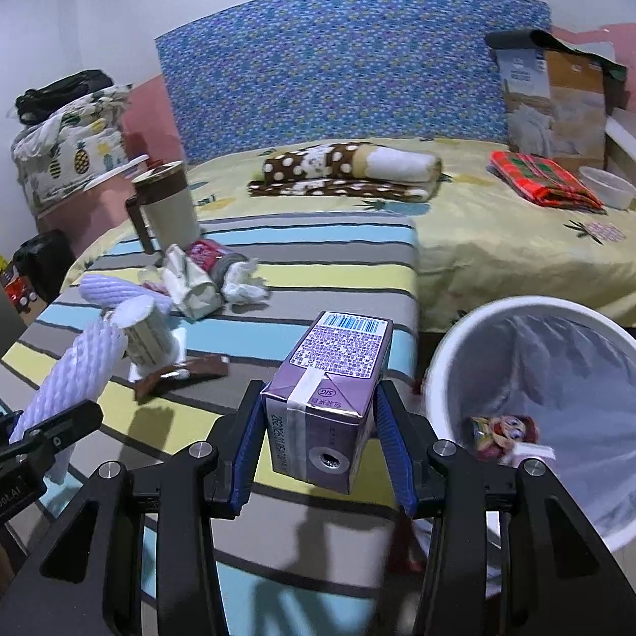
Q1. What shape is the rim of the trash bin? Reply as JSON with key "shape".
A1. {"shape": "round"}

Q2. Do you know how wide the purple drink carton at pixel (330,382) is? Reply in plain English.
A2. Best guess: 1.5 in.

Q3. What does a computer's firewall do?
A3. Filters network traffic

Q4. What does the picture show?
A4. A black gripper holds a purple drink carton over a striped table beside a lined trash bin, with a bed in the background.

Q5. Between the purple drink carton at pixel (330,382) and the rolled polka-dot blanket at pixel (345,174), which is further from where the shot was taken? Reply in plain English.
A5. It's the rolled polka-dot blanket.

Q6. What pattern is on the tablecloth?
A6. Multicoloured stripes

